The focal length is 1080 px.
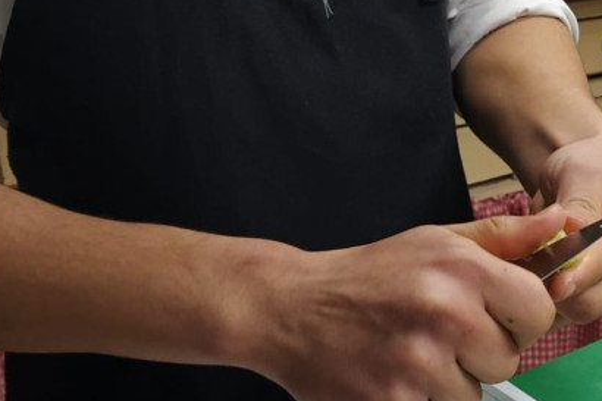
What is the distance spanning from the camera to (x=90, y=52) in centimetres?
96

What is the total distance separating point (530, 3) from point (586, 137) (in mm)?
199

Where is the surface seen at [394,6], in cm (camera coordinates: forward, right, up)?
(109, 9, 19)

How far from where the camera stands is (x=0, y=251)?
2.40ft

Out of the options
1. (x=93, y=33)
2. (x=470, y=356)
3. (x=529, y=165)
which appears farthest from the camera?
(x=529, y=165)

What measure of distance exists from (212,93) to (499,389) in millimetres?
374

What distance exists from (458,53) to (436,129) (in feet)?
0.42

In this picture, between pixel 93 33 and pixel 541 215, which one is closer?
pixel 541 215

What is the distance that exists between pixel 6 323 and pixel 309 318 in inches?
8.6

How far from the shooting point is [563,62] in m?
1.16

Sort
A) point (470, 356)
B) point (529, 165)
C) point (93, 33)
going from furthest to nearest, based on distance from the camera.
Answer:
point (529, 165) → point (93, 33) → point (470, 356)

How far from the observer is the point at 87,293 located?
2.35ft

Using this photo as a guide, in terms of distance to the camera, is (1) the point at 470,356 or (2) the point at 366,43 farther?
(2) the point at 366,43

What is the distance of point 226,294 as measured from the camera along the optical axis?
69 cm

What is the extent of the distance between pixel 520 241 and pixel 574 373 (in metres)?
0.41

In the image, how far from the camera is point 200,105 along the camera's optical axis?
998 mm

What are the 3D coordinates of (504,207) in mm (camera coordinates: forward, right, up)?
(2250, 428, -15)

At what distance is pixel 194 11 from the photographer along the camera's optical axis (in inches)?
38.5

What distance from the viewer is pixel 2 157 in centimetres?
184

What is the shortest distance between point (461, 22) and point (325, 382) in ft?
2.20

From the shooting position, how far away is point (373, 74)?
1.09m

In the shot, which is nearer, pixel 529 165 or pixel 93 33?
pixel 93 33

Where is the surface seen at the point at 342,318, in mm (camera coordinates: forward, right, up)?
(670, 26, -74)
